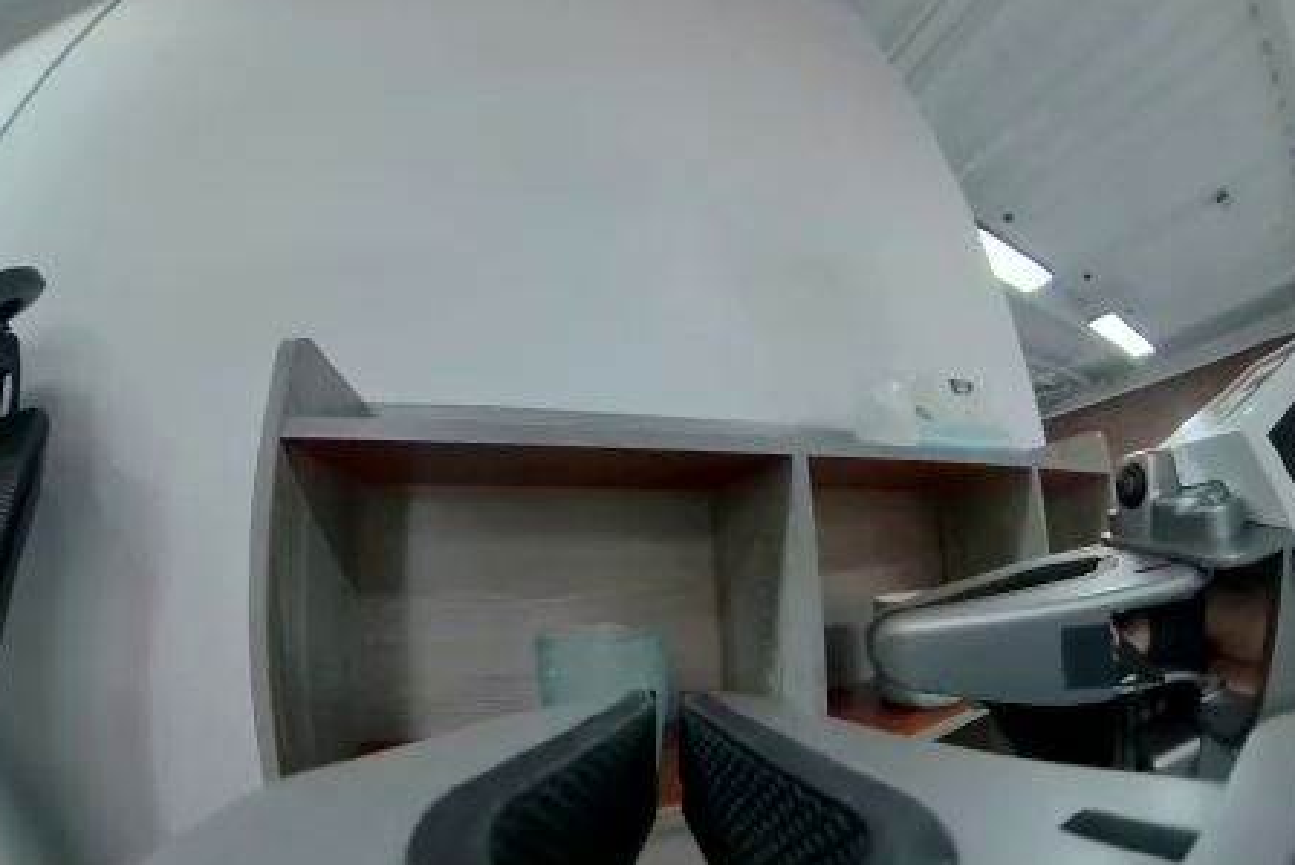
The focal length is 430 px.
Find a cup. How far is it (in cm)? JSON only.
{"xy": [602, 669], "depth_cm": 20.7}
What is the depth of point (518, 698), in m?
0.313
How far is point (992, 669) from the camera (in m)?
0.107
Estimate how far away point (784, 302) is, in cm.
47.9
